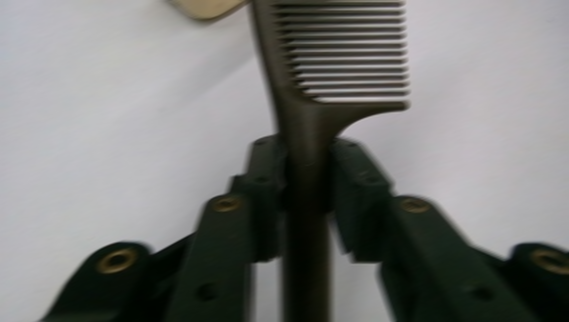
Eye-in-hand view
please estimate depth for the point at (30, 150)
7 inches
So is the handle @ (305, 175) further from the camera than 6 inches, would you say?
nope
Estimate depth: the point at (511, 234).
6 inches
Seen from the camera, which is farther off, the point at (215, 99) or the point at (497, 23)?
the point at (497, 23)
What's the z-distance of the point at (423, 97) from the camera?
8 inches
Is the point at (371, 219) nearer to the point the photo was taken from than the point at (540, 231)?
yep
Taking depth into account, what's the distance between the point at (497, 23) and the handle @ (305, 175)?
9 inches
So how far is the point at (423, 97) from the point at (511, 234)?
4 inches
